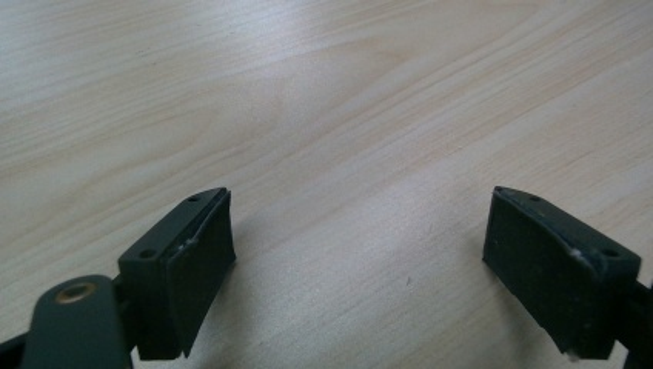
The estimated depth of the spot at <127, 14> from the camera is 0.163 meters.
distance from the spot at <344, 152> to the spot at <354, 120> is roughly 0.016 meters
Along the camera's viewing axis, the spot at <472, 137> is 0.130 meters out.
